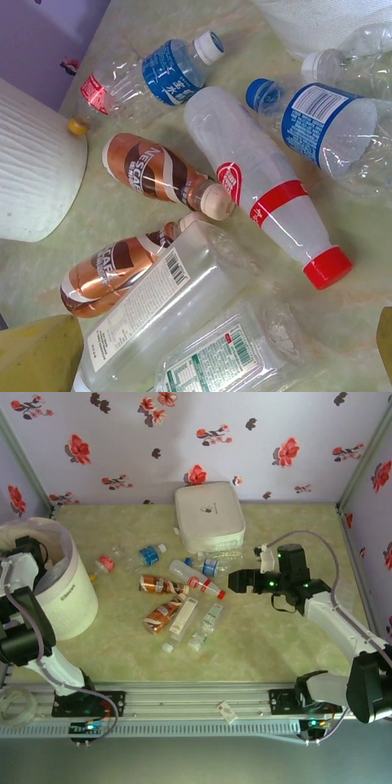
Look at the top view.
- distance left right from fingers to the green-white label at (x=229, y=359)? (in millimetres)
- Right 2 mm
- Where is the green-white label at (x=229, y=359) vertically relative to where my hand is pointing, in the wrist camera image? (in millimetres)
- Down 102 mm
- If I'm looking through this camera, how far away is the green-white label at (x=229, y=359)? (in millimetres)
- About 201 mm
